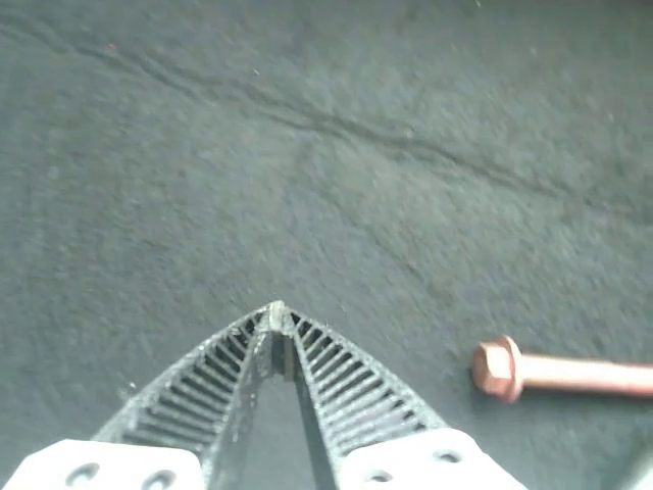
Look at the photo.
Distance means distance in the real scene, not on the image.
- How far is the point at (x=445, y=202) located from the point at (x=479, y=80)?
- 0.080 m
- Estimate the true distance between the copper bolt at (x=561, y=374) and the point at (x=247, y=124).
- 0.176 m
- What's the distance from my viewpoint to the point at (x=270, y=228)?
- 0.201 m
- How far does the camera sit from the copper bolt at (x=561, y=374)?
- 0.160 m
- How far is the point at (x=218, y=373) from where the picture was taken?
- 0.097 m
